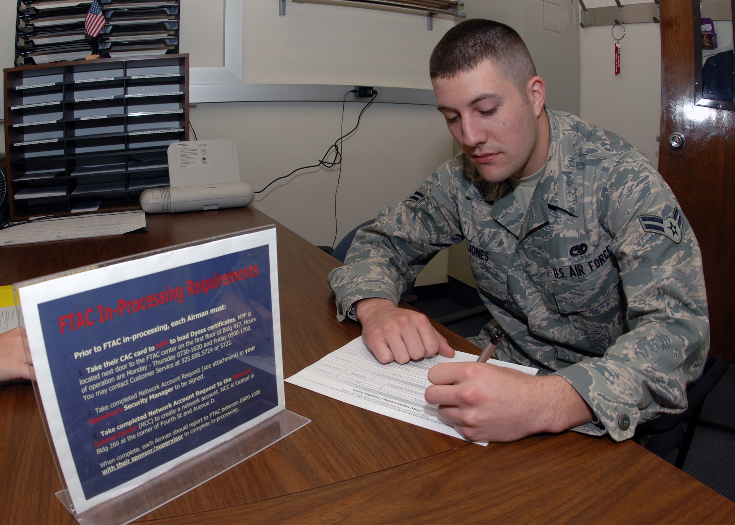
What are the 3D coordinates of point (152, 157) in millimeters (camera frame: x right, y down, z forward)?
(-749, -364, 1720)

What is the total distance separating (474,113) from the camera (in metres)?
0.93

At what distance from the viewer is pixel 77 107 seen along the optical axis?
5.30 ft

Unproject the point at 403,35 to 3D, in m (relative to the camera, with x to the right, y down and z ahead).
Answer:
(0.17, -1.11, 2.41)

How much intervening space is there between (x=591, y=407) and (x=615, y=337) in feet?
1.70

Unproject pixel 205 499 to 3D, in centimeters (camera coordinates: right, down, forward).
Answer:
(-15, 22, 46)

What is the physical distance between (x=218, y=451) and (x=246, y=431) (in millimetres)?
41

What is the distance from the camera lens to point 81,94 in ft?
5.25

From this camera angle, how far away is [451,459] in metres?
0.52

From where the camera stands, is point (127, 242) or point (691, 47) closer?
point (127, 242)

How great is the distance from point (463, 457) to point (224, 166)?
1.45 metres

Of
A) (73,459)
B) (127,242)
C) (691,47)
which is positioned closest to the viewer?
(73,459)

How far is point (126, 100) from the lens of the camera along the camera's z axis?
164 cm

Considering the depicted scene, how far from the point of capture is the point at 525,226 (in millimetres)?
1000

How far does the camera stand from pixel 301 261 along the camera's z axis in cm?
121

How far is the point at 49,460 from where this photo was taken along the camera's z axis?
0.51 metres

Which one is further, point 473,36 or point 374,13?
point 374,13

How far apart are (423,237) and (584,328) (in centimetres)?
40

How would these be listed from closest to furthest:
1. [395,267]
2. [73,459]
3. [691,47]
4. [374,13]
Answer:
1. [73,459]
2. [395,267]
3. [691,47]
4. [374,13]

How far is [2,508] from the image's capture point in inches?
17.6

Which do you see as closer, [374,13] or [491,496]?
[491,496]

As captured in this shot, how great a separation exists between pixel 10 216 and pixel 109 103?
1.57 feet

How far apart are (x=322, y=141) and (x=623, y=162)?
5.53 ft
